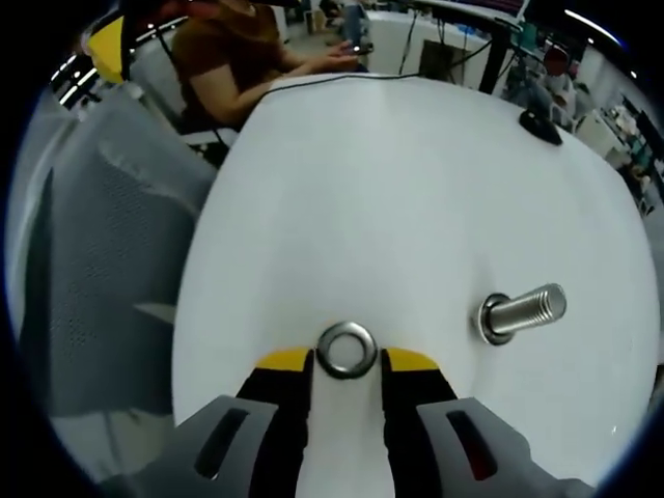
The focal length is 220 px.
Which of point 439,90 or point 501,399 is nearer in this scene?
point 501,399

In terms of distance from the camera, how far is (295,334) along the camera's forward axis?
13.1 cm

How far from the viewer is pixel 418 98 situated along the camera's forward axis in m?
0.239

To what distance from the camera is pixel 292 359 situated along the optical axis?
90 millimetres

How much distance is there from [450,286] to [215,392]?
0.183m

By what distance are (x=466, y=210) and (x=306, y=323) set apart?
0.153 metres

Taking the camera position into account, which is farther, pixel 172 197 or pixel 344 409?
pixel 172 197

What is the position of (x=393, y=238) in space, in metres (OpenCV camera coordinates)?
(0.039, -0.011, 0.154)

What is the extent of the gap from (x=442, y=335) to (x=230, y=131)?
1.959 feet

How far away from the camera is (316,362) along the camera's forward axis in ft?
0.405

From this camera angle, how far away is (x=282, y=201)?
0.173m

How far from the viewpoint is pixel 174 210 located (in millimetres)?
171

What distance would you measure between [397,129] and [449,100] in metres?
0.145

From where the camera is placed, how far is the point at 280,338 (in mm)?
130

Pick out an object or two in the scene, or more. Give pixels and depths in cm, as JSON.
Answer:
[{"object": "steel washer", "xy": [348, 350], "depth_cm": 12.6}, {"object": "upright bolt", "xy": [522, 309], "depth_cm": 8.0}]

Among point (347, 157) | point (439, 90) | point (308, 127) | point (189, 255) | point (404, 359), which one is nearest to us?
point (404, 359)

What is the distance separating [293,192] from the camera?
17.6 cm

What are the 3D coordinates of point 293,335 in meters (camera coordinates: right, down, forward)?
(-0.029, 0.052, 0.131)
